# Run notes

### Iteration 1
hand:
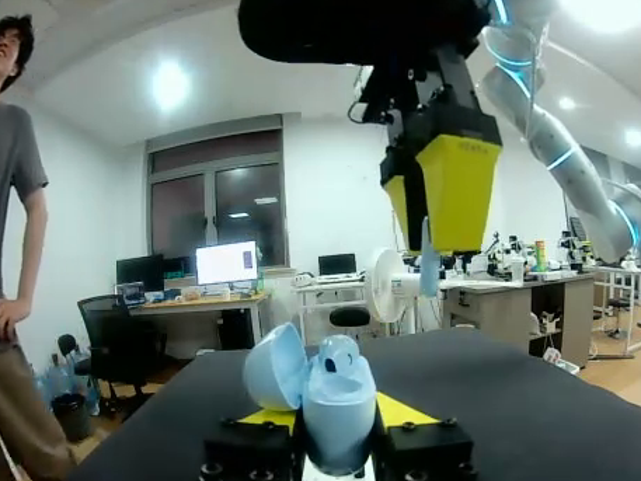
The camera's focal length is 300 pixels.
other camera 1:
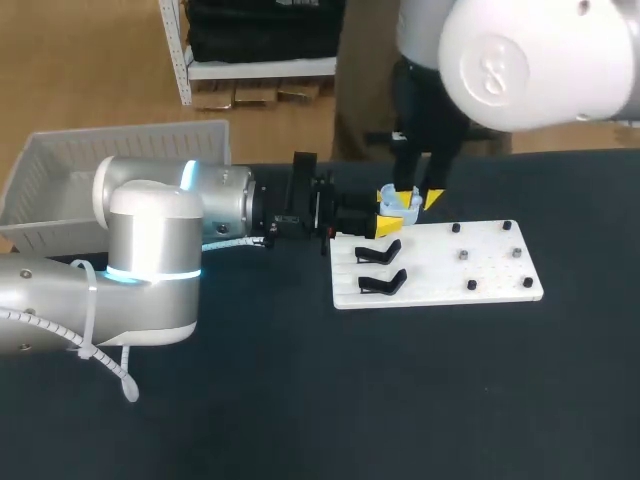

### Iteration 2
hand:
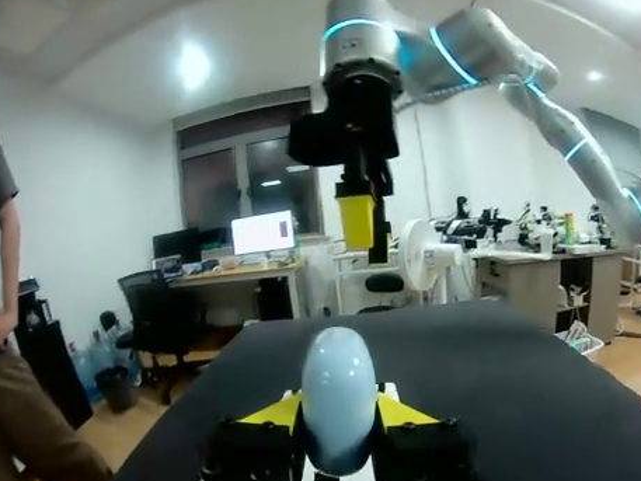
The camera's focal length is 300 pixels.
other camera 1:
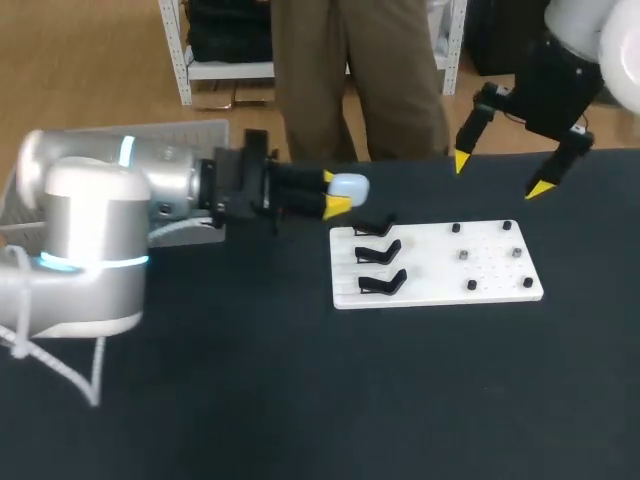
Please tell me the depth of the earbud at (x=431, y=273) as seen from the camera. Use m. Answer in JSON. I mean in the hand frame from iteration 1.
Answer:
{"answer_m": 0.10}
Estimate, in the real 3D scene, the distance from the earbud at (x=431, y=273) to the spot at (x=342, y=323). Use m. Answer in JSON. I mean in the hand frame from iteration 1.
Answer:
{"answer_m": 1.97}
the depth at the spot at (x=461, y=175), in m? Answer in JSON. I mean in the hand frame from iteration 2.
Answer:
{"answer_m": 2.59}
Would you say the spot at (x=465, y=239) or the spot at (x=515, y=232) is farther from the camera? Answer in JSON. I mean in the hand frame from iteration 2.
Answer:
{"answer": "spot at (x=515, y=232)"}
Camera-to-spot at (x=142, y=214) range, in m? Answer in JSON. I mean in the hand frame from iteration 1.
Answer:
{"answer_m": 2.93}
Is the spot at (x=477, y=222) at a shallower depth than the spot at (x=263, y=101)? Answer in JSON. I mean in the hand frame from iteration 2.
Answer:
{"answer": true}
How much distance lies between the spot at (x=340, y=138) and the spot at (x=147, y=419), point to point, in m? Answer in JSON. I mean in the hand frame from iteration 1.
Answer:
{"answer_m": 2.95}
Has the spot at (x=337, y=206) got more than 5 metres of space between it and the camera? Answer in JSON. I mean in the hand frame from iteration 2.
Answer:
{"answer": false}
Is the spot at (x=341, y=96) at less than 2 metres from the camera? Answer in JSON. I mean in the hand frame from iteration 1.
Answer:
{"answer": false}
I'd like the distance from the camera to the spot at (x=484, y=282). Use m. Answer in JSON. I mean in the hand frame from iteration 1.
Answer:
{"answer_m": 1.46}
